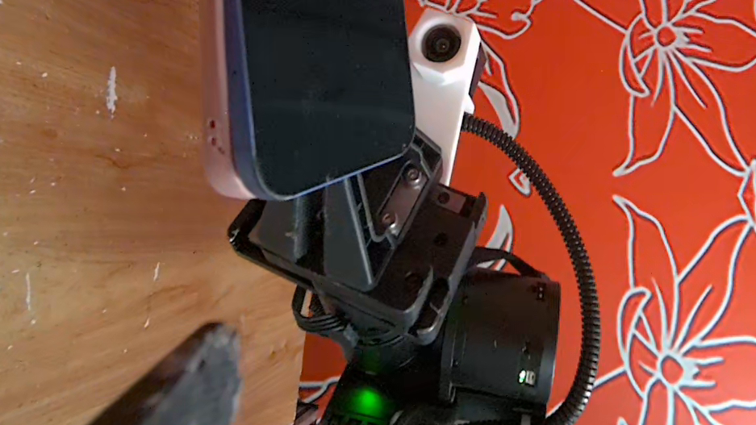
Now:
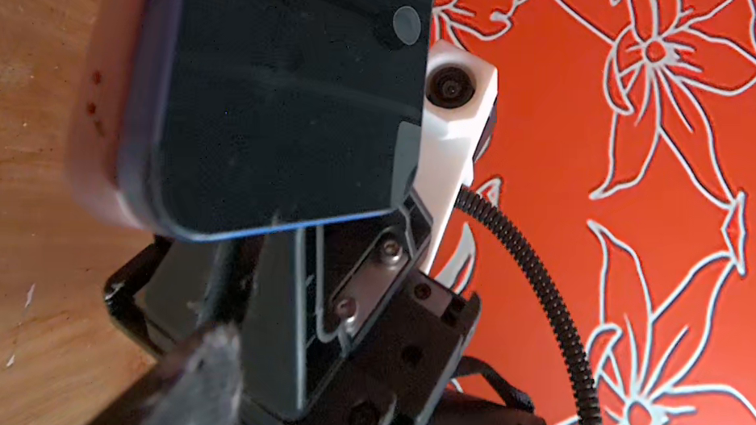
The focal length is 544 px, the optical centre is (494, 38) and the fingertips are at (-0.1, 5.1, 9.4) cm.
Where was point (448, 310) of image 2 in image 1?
[463, 207]
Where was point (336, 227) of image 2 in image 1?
[371, 170]
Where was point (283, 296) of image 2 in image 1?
[344, 218]
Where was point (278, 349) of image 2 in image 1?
[349, 250]
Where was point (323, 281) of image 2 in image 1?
[369, 206]
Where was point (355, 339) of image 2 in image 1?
[399, 236]
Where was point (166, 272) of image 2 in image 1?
[268, 216]
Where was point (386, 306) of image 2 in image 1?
[417, 213]
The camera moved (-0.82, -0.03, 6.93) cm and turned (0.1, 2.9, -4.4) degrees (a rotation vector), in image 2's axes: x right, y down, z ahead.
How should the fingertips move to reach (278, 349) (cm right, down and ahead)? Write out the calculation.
Match in image 1: (349, 250)
Lens distortion: small
With the camera's turn undone = (349, 250) rotated by (-0.1, -2.9, 4.4) degrees = (303, 241)
Parallax in y = 241 - 349 = -108 px
Pixels from centre = 241 - 38 = 203 px
Depth = (focal length × move down - pixels from centre × move ahead) / parallax = (544 × (-0.03) - 203 × 6.93) / (-108) = (-16.32 - 1406.79) / (-108) = -1423.11 / (-108) = 13.2 cm
Right of the camera ≈ -5.3 cm
Down from the camera ≈ 7.1 cm
Offset = (right, down, depth) - fingertips = (-5.3, 7.1, 13.2) - (-0.1, 5.1, 9.4) = (-5.2, 2.0, 3.8) cm
Between the fingers? no
